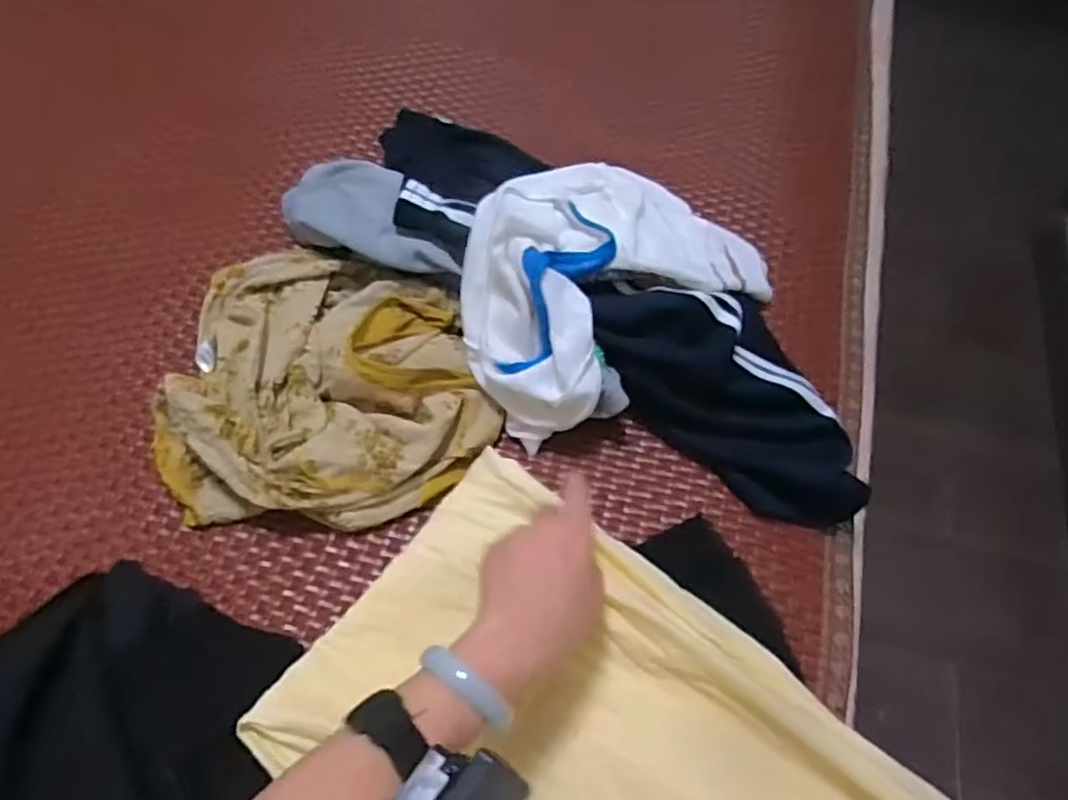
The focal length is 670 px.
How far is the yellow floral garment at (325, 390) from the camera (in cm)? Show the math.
Opposite edges: (152, 414), (502, 414)
True size ≈ 31.4 cm
Size in pixels = 502 − 152 = 350 px
Distance from the camera = focal length × true size / size in pixels = 670 × 31.4 / 350 = 60.1 cm
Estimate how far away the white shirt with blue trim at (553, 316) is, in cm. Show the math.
Opposite edges: (506, 430), (754, 246)
True size ≈ 29.2 cm
Size in pixels = √((754 − 506)² + (430 − 246)²) = 309 px
Distance from the camera = focal length × true size / size in pixels = 670 × 29.2 / 309 = 63.3 cm
